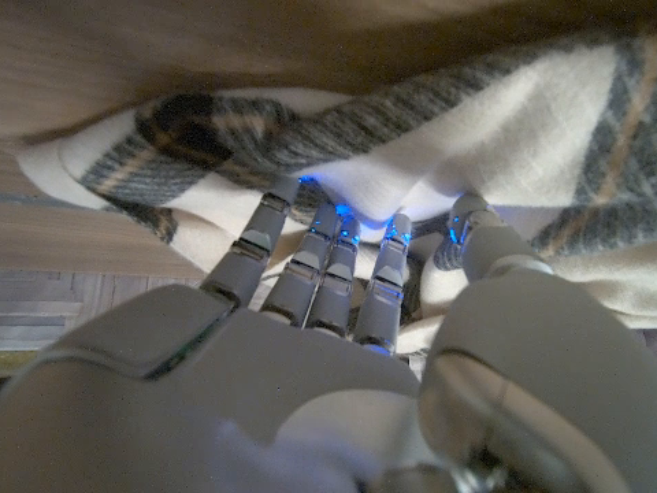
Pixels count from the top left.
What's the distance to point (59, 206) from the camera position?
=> 23.2 centimetres.
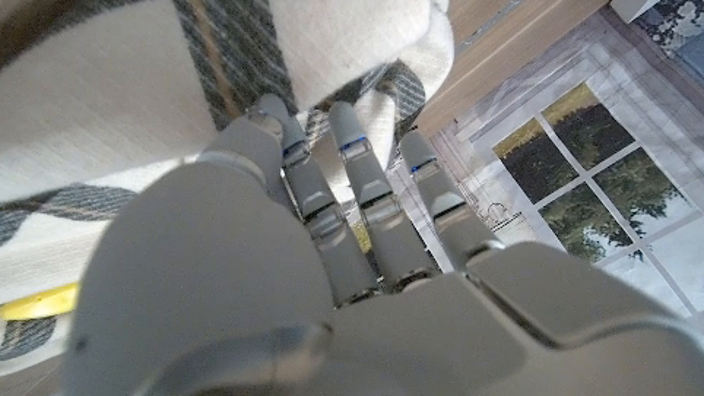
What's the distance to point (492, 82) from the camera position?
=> 59.2 centimetres.
